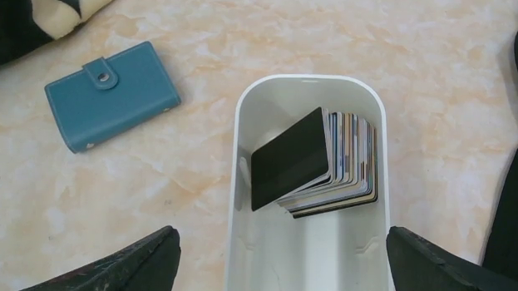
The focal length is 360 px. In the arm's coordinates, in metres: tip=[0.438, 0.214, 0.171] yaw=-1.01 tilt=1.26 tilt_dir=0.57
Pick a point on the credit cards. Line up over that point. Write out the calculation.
Credit cards: at (316, 160)
Going straight down, the gripper lands at: (291, 281)
Gap right in the image ≈ 0.017 m
Gap up in the image ≈ 0.073 m
Image right, in the arm's axes = (cos(yaw), sin(yaw)) = (cos(-1.01), sin(-1.01)) = (0.532, -0.847)
Image up, in the arm's axes = (-sin(yaw), cos(yaw)) = (0.847, 0.532)
Move = gap right × image right + gap up × image up = 0.017 × (0.532, -0.847) + 0.073 × (0.847, 0.532) = (0.071, 0.024) m
Target = tip + move = (0.438, 0.214) + (0.071, 0.024) = (0.509, 0.238) m
Length of the move = √(0.071² + 0.024²) = 0.075 m
Lined up before the move (within 0.02 m)? 0.075 ≥ 0.02, so no
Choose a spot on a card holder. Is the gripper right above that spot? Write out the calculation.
Card holder: at (112, 94)
Going straight down, the gripper lands at: (291, 281)
Gap right in the image ≈ -0.162 m
Gap up in the image ≈ 0.158 m
Image right, in the arm's axes = (cos(yaw), sin(yaw)) = (cos(-1.01), sin(-1.01)) = (0.532, -0.847)
Image up, in the arm's axes = (-sin(yaw), cos(yaw)) = (0.847, 0.532)
Move = gap right × image right + gap up × image up = -0.162 × (0.532, -0.847) + 0.158 × (0.847, 0.532) = (0.048, 0.221) m
Target = tip + move = (0.438, 0.214) + (0.048, 0.221) = (0.486, 0.435) m
Length of the move = √(0.048² + 0.221²) = 0.226 m
Lined up (within 0.02 m)? 0.226 ≥ 0.02, so no
